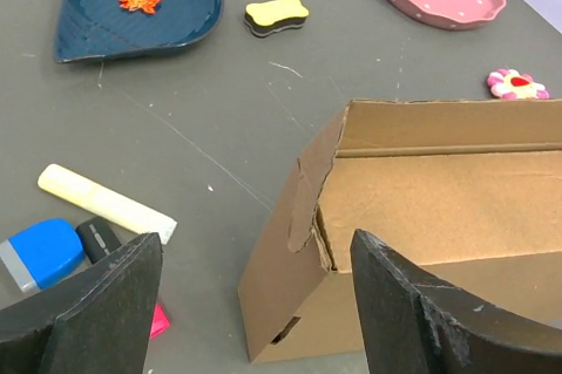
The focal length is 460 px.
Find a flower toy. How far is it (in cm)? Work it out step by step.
Position in the image: (507, 83)
Endpoints: (487, 84), (539, 84)
Size in the image = 539 - 487 = 52 px
True size ≈ 6.4 cm
Depth = focal length · true size / size in the image = 460 · 6.4 / 52 = 56.6 cm
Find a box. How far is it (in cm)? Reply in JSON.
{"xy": [494, 192], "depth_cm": 23.1}
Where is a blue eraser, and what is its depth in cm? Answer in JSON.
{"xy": [40, 255], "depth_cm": 33.1}
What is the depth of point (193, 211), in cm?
39.7
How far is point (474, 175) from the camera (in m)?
0.234
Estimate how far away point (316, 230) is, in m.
0.203
